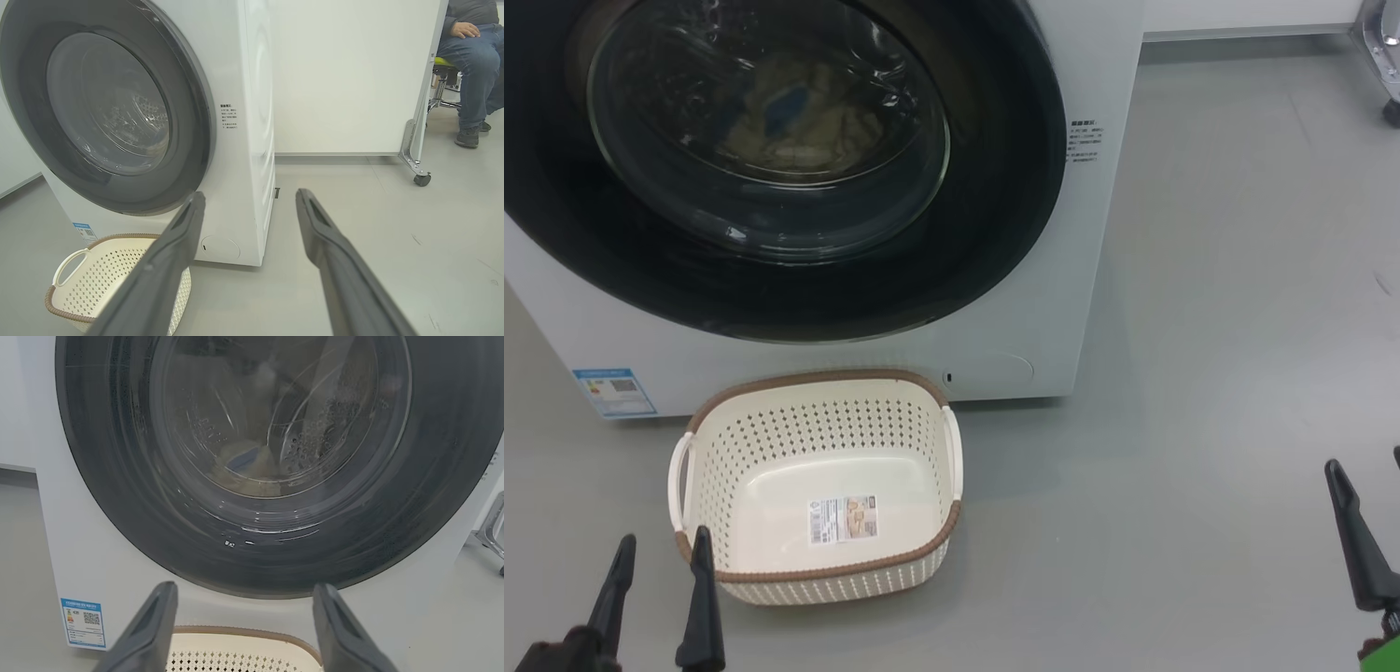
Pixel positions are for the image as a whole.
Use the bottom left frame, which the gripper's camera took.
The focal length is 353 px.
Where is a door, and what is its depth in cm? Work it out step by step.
Pixel: (454, 435)
Opposite edges: (68, 445), (497, 445)
Size in pixels = 497 - 68 = 429 px
Actual size ≈ 47.4 cm
Distance from the camera = focal length · actual size / size in pixels = 353 · 47.4 / 429 = 39.0 cm
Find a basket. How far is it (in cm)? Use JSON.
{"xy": [243, 637], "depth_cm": 55.3}
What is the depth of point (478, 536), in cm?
124.9
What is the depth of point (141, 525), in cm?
46.1
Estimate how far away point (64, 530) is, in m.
0.496
